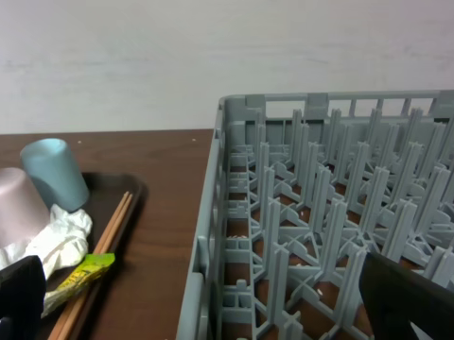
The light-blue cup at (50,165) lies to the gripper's left.
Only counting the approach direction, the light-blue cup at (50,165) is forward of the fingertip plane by 26.4 cm.
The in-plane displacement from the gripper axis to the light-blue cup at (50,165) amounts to 18.8 cm to the left and 7.9 cm down.
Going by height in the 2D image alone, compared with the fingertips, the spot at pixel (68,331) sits lower.
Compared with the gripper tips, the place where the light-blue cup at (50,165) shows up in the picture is higher.
